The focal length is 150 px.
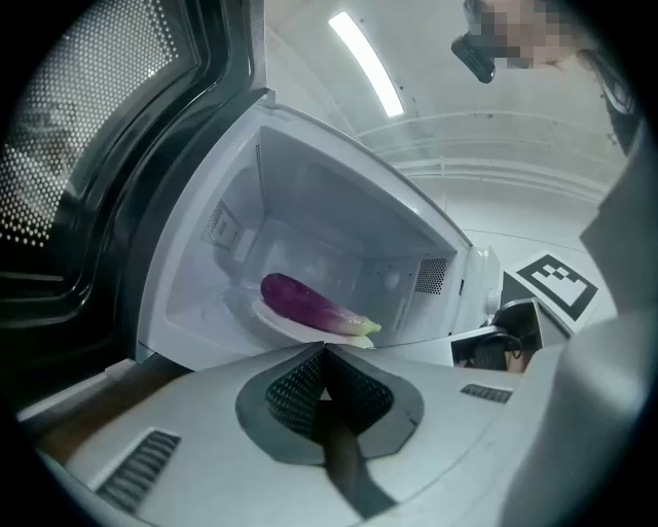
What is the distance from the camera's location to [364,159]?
0.13m

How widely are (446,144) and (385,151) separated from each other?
101.7 cm

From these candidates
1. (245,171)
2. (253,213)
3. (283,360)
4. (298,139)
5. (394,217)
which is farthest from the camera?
(253,213)

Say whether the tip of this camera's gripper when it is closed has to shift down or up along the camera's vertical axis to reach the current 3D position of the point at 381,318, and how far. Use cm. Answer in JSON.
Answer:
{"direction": "down", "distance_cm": 5.0}

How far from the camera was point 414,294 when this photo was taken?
23.1cm

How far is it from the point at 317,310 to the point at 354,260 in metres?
0.26

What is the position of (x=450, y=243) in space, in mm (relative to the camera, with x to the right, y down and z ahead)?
(164, -27, 178)

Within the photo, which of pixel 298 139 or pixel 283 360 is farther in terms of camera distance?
pixel 298 139

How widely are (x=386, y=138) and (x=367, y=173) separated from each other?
297.5 cm

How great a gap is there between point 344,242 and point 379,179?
22.2cm

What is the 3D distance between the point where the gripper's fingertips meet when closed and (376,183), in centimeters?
13.9

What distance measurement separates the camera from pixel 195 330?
0.09 metres

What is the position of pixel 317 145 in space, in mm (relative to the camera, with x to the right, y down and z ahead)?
(-11, -105, 118)

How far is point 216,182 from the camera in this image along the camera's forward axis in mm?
91

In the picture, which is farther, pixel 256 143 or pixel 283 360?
pixel 256 143

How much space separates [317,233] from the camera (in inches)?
13.95

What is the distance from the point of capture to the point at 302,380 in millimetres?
75

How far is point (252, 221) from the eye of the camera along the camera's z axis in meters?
0.29

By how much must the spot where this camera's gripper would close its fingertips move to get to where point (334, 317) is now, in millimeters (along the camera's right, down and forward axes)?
(-2, 5, 52)

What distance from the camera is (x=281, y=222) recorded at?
34.9cm

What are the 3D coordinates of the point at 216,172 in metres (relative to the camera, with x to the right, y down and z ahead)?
(-0.083, -0.067, 0.089)

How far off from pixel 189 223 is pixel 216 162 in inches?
1.91

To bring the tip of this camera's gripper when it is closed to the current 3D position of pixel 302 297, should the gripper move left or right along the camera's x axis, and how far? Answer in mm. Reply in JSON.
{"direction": "left", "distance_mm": 36}

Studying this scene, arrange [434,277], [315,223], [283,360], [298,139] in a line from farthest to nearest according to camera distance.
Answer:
[315,223]
[434,277]
[298,139]
[283,360]

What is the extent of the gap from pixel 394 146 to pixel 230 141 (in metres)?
3.01

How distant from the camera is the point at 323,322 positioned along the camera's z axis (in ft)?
0.52

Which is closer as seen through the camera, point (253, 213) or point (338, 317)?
point (338, 317)
